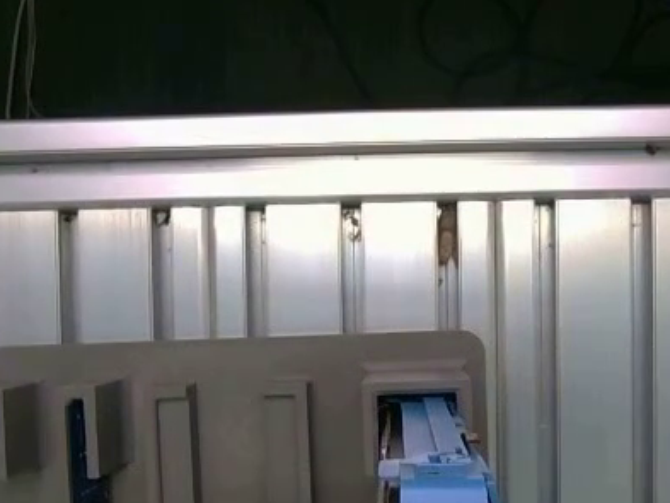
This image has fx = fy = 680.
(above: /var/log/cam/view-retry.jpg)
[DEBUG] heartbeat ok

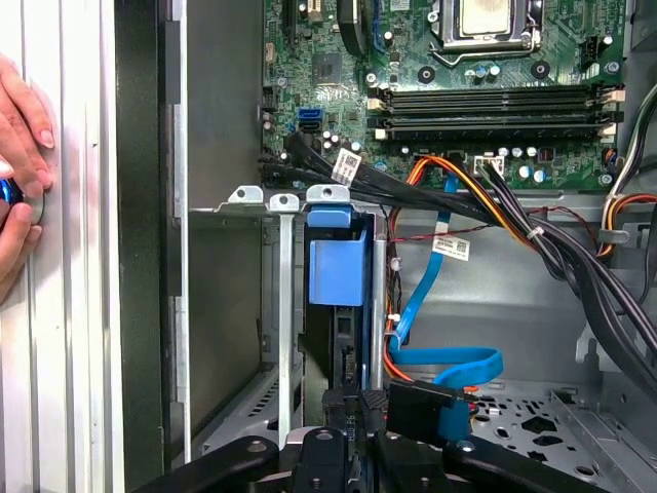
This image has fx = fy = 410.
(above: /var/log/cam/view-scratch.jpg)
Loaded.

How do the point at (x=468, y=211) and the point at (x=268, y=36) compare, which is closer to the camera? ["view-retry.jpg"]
Looking at the point at (x=468, y=211) and the point at (x=268, y=36), the camera sits closer to the point at (x=468, y=211).
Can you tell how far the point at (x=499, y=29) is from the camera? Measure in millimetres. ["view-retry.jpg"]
Relative to the camera, the point at (x=499, y=29) sits at a depth of 1115 mm.
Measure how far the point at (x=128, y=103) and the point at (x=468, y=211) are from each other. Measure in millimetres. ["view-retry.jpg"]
Straight-line distance, the point at (x=128, y=103) to the point at (x=468, y=211): 1012 mm.
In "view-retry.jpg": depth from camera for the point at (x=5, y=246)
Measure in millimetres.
The estimated depth of the point at (x=5, y=246) from the camera is 300 mm.
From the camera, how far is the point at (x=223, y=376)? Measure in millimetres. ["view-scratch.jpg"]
In camera coordinates, the point at (x=223, y=376) has a depth of 242 mm.
